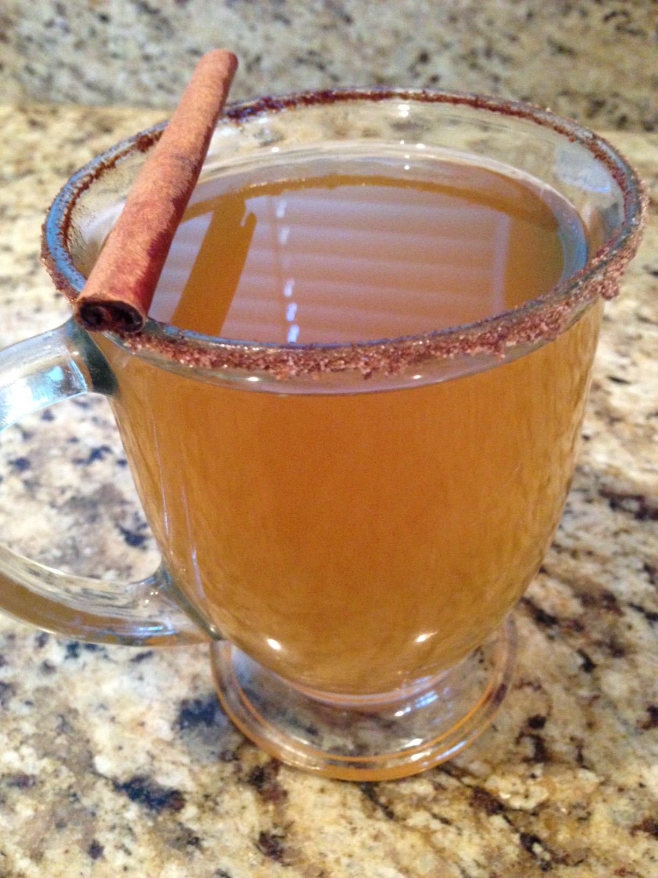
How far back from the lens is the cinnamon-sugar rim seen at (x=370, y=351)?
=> 19.1 centimetres
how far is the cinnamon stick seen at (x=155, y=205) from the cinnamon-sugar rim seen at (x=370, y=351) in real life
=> 5.4 centimetres
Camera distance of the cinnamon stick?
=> 22.1 centimetres
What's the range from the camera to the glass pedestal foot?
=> 27.8 centimetres
